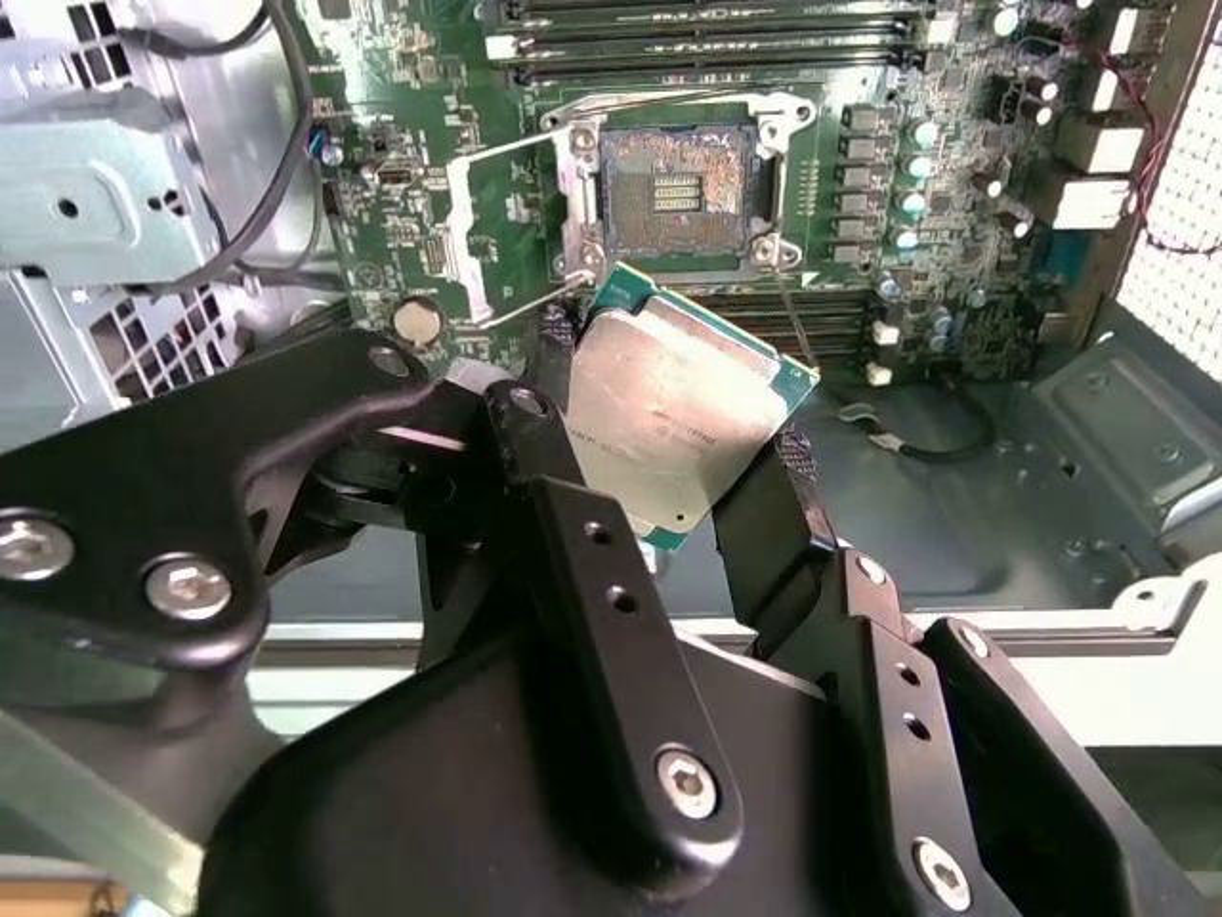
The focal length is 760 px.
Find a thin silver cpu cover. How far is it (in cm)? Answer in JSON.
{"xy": [676, 396], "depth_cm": 14.3}
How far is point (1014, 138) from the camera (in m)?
0.284
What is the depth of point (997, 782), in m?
0.098
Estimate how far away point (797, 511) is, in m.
0.134
